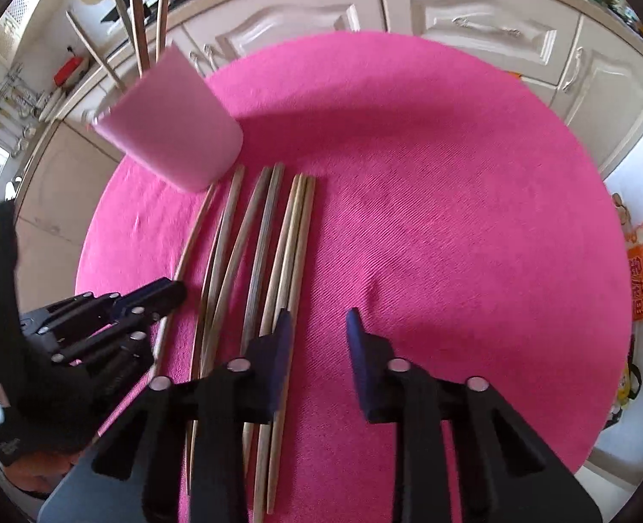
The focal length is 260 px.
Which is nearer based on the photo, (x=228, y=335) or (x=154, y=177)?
(x=228, y=335)

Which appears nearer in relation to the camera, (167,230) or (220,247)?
(220,247)

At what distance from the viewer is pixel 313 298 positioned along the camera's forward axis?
5.86 inches

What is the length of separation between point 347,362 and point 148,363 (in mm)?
103

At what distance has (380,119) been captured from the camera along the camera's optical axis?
0.556ft

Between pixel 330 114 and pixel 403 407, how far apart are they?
197 millimetres

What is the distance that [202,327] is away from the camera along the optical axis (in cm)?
16.1

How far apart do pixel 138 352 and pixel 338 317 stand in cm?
10.6

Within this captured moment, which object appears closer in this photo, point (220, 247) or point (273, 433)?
point (273, 433)

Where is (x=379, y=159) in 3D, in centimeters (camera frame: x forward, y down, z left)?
(16.1, -6.6, -3.8)

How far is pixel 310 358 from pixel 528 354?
12.6 centimetres

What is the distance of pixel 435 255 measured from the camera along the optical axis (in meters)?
0.137

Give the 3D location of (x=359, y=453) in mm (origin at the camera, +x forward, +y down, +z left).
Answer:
(118, 108, -22)

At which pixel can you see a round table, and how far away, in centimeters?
(445,199), 14.3 centimeters

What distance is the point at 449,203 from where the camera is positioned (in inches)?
5.58

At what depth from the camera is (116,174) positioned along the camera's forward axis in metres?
0.260

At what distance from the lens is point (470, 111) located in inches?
6.01

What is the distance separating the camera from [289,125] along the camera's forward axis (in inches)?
7.46
